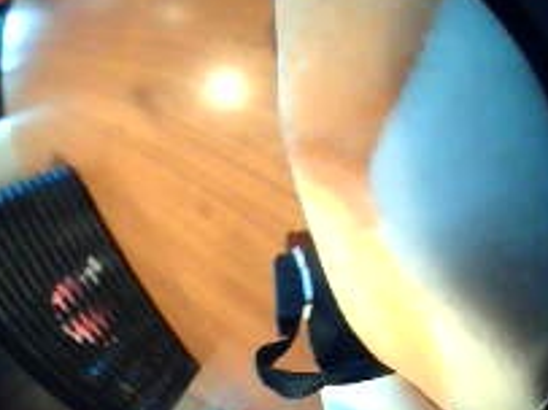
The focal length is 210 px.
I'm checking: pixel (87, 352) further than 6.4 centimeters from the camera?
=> yes
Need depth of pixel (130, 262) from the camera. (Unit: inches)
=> Roughly 6 inches.
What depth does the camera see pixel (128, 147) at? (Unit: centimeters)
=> Somewhere near 9 centimeters.
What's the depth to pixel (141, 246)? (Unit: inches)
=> Somewhere near 5 inches.
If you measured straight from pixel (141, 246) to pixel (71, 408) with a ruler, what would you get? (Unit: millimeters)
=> About 166 millimeters, straight-line.
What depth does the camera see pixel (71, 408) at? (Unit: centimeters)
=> About 6 centimeters.
